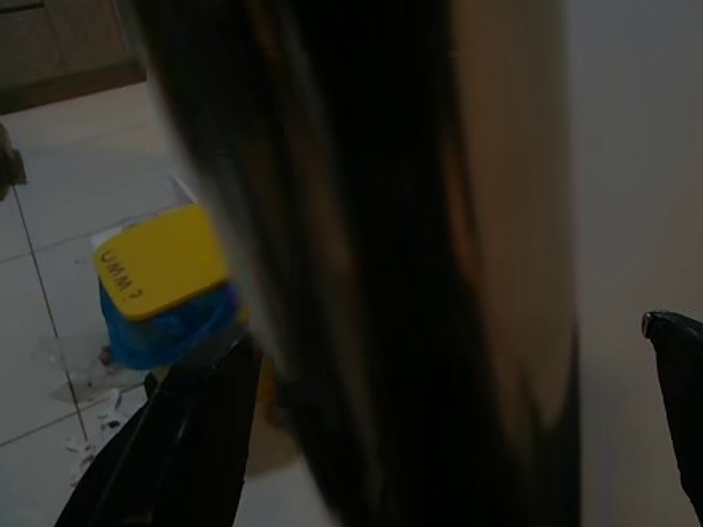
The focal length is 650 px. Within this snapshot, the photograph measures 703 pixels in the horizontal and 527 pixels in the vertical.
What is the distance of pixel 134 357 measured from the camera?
3.138 ft

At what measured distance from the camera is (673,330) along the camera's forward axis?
0.332 feet

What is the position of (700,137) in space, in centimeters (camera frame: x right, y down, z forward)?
(16.6, -6.0, 29.0)

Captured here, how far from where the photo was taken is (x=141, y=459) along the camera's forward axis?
0.263 ft

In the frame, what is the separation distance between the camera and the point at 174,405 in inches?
3.45

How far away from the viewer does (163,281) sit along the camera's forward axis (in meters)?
0.946

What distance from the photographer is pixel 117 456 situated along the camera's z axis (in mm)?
81

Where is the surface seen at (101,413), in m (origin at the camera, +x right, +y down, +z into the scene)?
(-0.400, 0.239, 1.081)

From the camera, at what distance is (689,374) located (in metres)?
0.096

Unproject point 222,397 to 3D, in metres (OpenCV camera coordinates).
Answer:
(-0.019, 0.019, 0.096)

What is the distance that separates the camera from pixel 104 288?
962 millimetres

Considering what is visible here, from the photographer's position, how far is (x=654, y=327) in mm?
109

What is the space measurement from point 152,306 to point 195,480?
863 mm
